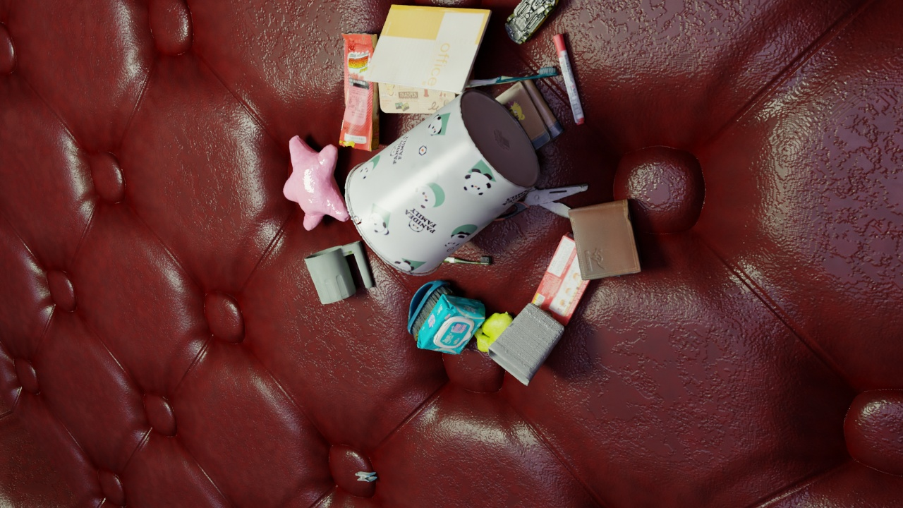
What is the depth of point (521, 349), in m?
1.102
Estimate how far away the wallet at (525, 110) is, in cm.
108.4
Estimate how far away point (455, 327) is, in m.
1.214
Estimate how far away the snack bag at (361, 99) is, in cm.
120.5
